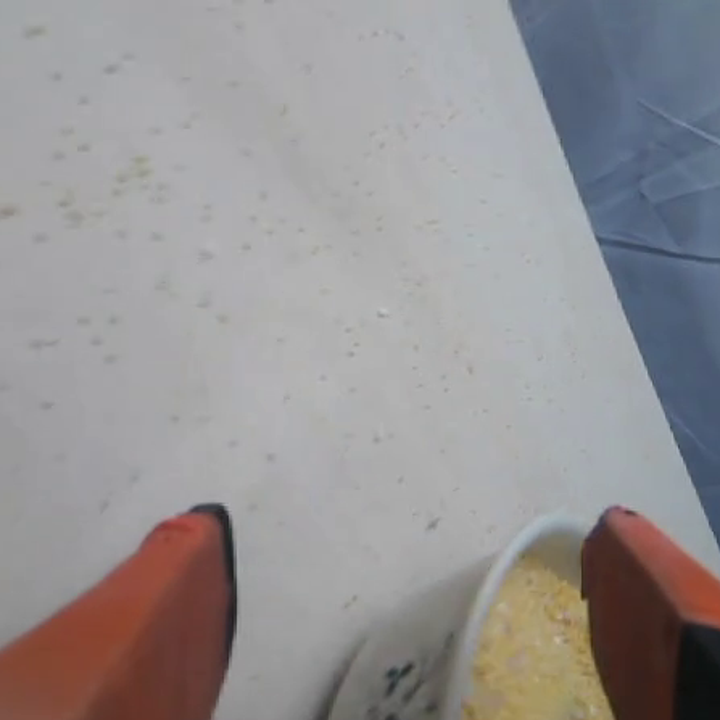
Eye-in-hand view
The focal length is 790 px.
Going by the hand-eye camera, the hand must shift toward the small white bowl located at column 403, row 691 down.
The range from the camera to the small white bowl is 6 inches.
